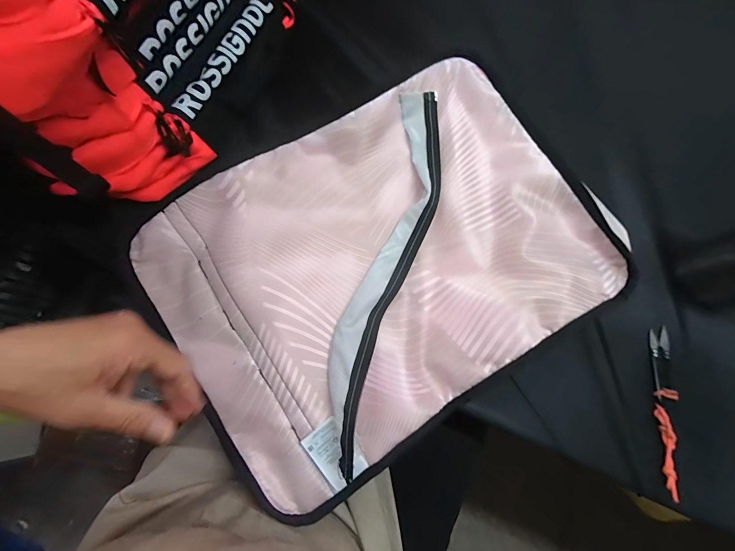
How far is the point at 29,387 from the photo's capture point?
0.642 feet

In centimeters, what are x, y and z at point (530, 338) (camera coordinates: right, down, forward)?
(18.0, 7.0, 35.1)

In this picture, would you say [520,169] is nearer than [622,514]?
Yes

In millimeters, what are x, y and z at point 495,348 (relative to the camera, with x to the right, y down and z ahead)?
(144, 81, 355)

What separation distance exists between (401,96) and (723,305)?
1.627 feet

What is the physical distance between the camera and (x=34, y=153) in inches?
15.63

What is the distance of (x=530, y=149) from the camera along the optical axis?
1.279 feet

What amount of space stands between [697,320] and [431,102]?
457 millimetres

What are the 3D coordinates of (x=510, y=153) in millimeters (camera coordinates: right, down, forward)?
(177, -152, 397)

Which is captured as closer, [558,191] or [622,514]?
[558,191]

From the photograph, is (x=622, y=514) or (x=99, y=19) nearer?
(x=99, y=19)

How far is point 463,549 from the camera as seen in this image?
0.959 m

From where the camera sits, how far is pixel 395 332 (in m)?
0.372

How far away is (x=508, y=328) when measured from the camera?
355 mm

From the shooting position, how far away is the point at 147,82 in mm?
384

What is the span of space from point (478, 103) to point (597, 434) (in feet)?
1.428

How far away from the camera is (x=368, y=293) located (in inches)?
14.50

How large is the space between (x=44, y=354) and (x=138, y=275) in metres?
0.166

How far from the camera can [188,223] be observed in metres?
0.351

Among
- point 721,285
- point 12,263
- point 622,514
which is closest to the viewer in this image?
point 721,285

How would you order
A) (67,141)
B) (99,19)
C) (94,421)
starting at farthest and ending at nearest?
(67,141), (99,19), (94,421)

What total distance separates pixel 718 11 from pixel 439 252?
29.26 inches

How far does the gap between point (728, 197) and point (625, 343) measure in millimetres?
291
